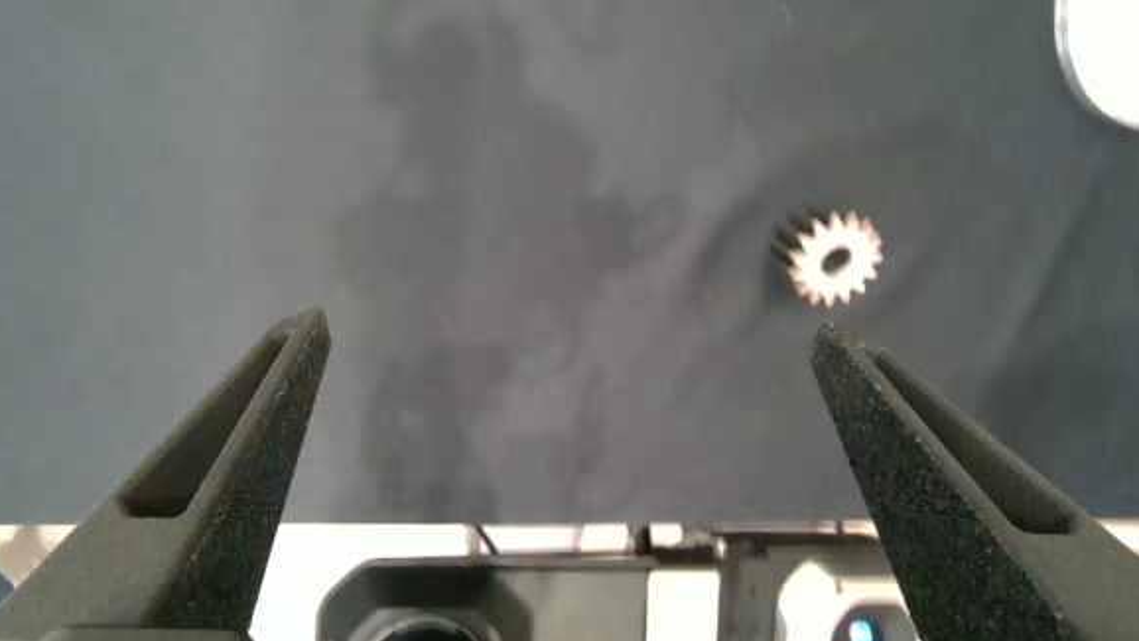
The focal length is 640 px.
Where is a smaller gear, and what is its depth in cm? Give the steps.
Pixel: (826, 253)
Edges: (789, 277), (880, 238)
Size in pixels = sqrt((880 - 789)^2 + (277 - 238)^2) = 99 px
Real size: about 4.3 cm
Distance from the camera = focal length * real size / size in pixels = 640 * 4.3 / 99 = 27.8 cm
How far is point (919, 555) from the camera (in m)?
0.09
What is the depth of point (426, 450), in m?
0.35
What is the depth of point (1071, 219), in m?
0.31
